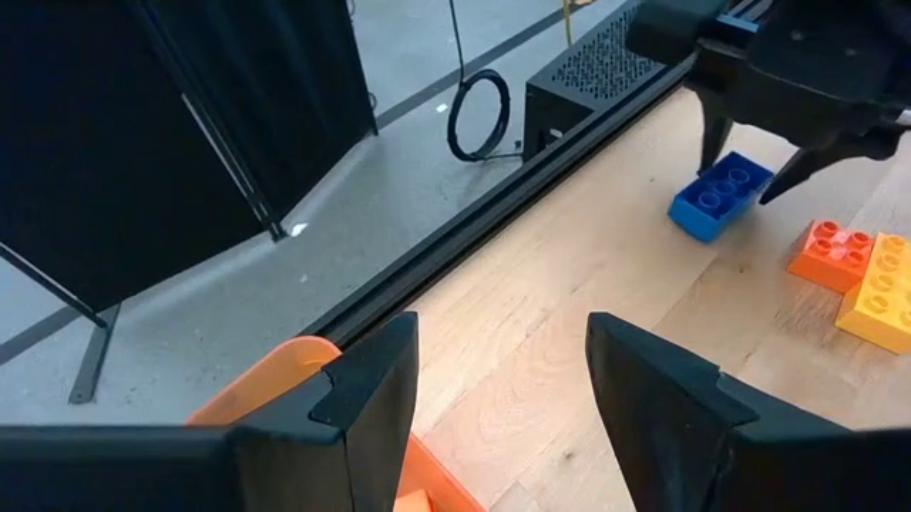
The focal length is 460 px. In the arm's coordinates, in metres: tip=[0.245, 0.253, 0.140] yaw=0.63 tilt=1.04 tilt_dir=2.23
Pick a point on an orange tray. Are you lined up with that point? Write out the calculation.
Orange tray: pixel (305, 353)
Spot straight below the gripper: (499, 490)
Gap right in the picture ≈ -0.083 m
Gap up in the picture ≈ 0.043 m
Picture right, in the arm's axes = (cos(yaw), sin(yaw)) = (cos(0.63), sin(0.63)) = (0.808, 0.589)
Picture up, in the arm's axes = (-sin(yaw), cos(yaw)) = (-0.589, 0.808)
Move = gap right × picture right + gap up × picture up = -0.083 × (0.808, 0.589) + 0.043 × (-0.589, 0.808) = (-0.092, -0.014) m
Target = tip + move = (0.245, 0.253) + (-0.092, -0.014) = (0.153, 0.239) m
Distance to move = √((-0.092)² + (-0.014)²) = 0.093 m
Lined up (within 0.02 m)? 0.093 ≥ 0.02, so no
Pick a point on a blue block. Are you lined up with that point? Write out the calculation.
Blue block: pixel (713, 201)
Spot straight below the gripper: (499, 490)
Gap right in the picture ≈ 0.142 m
Gap up in the picture ≈ 0.156 m
Picture right, in the arm's axes = (cos(yaw), sin(yaw)) = (cos(0.63), sin(0.63)) = (0.808, 0.589)
Picture up, in the arm's axes = (-sin(yaw), cos(yaw)) = (-0.589, 0.808)
Move = gap right × picture right + gap up × picture up = 0.142 × (0.808, 0.589) + 0.156 × (-0.589, 0.808) = (0.023, 0.210) m
Target = tip + move = (0.245, 0.253) + (0.023, 0.210) = (0.268, 0.463) m
Distance to move = √(0.023² + 0.210²) = 0.211 m
Lined up (within 0.02 m)? 0.211 ≥ 0.02, so no
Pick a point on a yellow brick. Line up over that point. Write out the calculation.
Yellow brick: pixel (874, 313)
Spot straight below the gripper: (499, 490)
Gap right in the picture ≈ 0.201 m
Gap up in the picture ≈ 0.077 m
Picture right, in the arm's axes = (cos(yaw), sin(yaw)) = (cos(0.63), sin(0.63)) = (0.808, 0.589)
Picture up, in the arm's axes = (-sin(yaw), cos(yaw)) = (-0.589, 0.808)
Move = gap right × picture right + gap up × picture up = 0.201 × (0.808, 0.589) + 0.077 × (-0.589, 0.808) = (0.117, 0.181) m
Target = tip + move = (0.245, 0.253) + (0.117, 0.181) = (0.362, 0.434) m
Distance to move = √(0.117² + 0.181²) = 0.216 m
Lined up before moving (within 0.02 m)? 0.216 ≥ 0.02, so no
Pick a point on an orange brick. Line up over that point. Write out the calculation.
Orange brick: pixel (830, 262)
Spot straight below the gripper: (499, 490)
Gap right in the picture ≈ 0.194 m
Gap up in the picture ≈ 0.110 m
Picture right, in the arm's axes = (cos(yaw), sin(yaw)) = (cos(0.63), sin(0.63)) = (0.808, 0.589)
Picture up, in the arm's axes = (-sin(yaw), cos(yaw)) = (-0.589, 0.808)
Move = gap right × picture right + gap up × picture up = 0.194 × (0.808, 0.589) + 0.110 × (-0.589, 0.808) = (0.092, 0.203) m
Target = tip + move = (0.245, 0.253) + (0.092, 0.203) = (0.337, 0.456) m
Distance to move = √(0.092² + 0.203²) = 0.223 m
Lined up before moving (within 0.02 m)? 0.223 ≥ 0.02, so no
